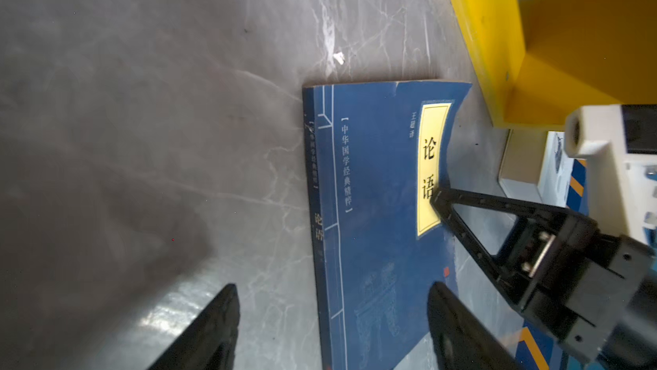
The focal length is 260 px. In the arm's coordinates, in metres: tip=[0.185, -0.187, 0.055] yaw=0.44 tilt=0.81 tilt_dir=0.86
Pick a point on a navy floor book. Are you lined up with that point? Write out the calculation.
Navy floor book: pixel (377, 129)
Spot straight below the gripper: (267, 250)
Offset right in the image ≈ 0.066 m
Offset up in the image ≈ 0.049 m
Image right, in the arm's axes = (cos(yaw), sin(yaw)) = (cos(0.44), sin(0.44)) = (0.905, 0.426)
Image up, in the arm's axes = (-sin(yaw), cos(yaw)) = (-0.426, 0.905)
Move = offset right · image right + offset up · image up = 0.066 · (0.905, 0.426) + 0.049 · (-0.426, 0.905) = (0.039, 0.072) m
Goal = tip + move = (0.185, -0.187) + (0.039, 0.072) = (0.224, -0.115) m
Length of the move = √(0.039² + 0.072²) = 0.082 m
Lined up (within 0.02 m)? 0.082 ≥ 0.02, so no
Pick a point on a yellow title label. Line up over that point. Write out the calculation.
Yellow title label: pixel (432, 111)
Spot straight below the gripper: (267, 250)
Offset right in the image ≈ 0.126 m
Offset up in the image ≈ 0.058 m
Image right, in the arm's axes = (cos(yaw), sin(yaw)) = (cos(0.44), sin(0.44)) = (0.905, 0.426)
Image up, in the arm's axes = (-sin(yaw), cos(yaw)) = (-0.426, 0.905)
Move = offset right · image right + offset up · image up = 0.126 · (0.905, 0.426) + 0.058 · (-0.426, 0.905) = (0.089, 0.106) m
Goal = tip + move = (0.185, -0.187) + (0.089, 0.106) = (0.274, -0.081) m
Length of the move = √(0.089² + 0.106²) = 0.138 m
Already lined up (within 0.02 m)? 0.138 ≥ 0.02, so no
